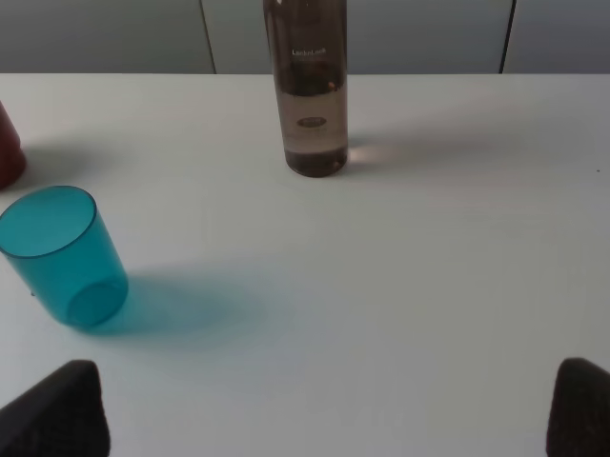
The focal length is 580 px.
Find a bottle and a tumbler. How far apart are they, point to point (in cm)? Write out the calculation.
Bottle: at (310, 106), depth ≈ 50.5 cm
Tumbler: at (62, 251), depth ≈ 38.0 cm
Offset in the image plane ≈ 20.3 cm
Depth offset = 50.5 - 38.0 = 12.5 cm
Straight-line distance = √(offset in the image plane² + depth offset²) = √(20.3² + 12.5²) = 23.8 cm
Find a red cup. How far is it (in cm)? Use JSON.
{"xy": [8, 147], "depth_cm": 56.0}
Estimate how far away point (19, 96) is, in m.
0.67
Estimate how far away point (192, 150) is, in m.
0.58
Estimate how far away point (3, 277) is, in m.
0.49
